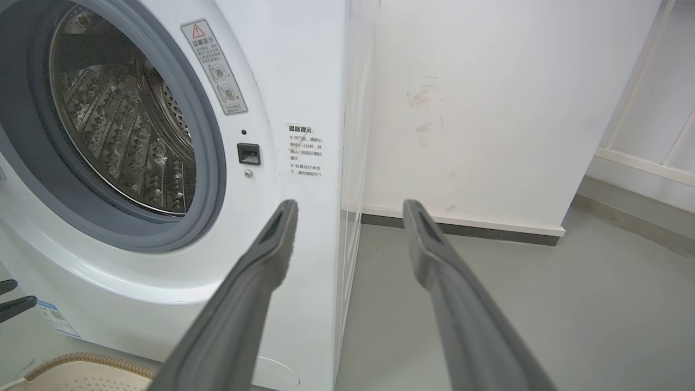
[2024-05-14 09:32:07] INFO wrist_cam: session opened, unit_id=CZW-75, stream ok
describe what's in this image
Two grey gripper fingers reach in from the bottom edge toward a white front-loading washer, with a scuffed white wall and grey floor to the right and part of a beige basket at the lower left.
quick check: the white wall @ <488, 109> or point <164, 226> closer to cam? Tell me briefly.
I'd say point <164, 226>.
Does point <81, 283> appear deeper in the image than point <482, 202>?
Nope
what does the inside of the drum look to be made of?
It looks like shiny perforated metal, probably stainless steel.
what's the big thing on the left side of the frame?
It's a white front-loading washing machine with its drum open to view.
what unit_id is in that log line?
CZW-75
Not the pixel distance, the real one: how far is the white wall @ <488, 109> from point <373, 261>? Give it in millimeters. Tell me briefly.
Estimated: 572 mm.
